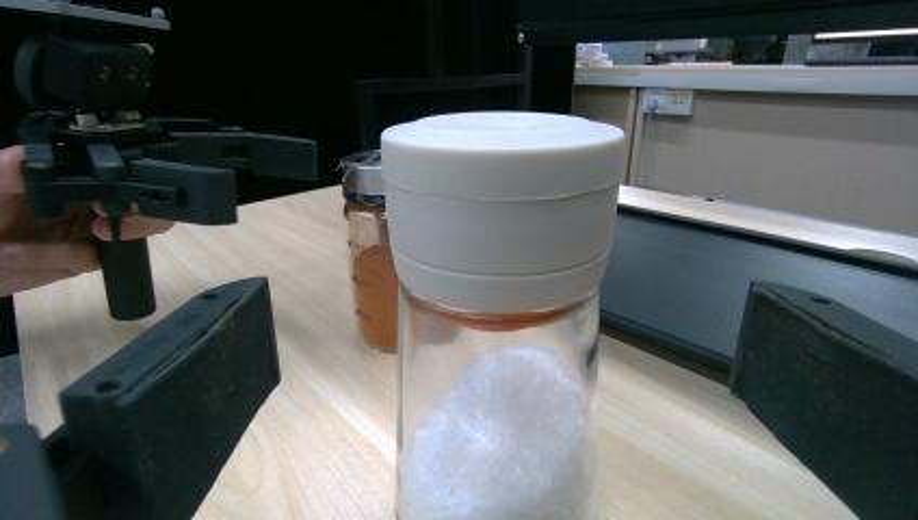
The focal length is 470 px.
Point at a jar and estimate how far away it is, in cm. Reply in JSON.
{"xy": [501, 178], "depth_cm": 9.0}
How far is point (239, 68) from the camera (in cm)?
125.2
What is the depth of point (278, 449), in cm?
20.8
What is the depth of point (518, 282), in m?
0.099
